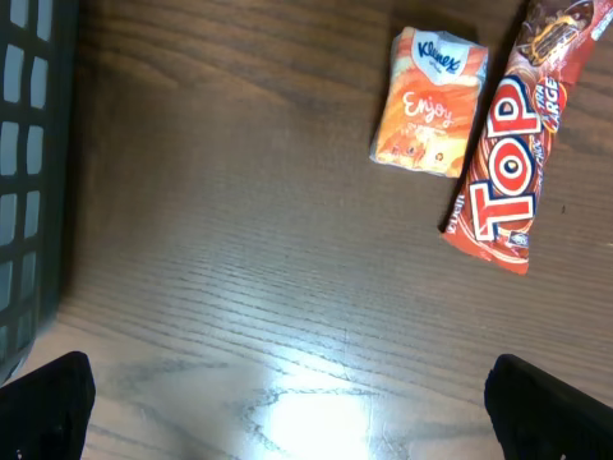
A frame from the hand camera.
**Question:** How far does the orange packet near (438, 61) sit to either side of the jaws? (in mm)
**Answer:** Right: 84 mm.

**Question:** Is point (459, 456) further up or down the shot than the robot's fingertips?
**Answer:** Down.

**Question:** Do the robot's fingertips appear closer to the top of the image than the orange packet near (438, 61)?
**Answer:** No.

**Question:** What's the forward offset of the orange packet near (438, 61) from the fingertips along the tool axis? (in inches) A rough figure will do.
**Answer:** About 7 in.

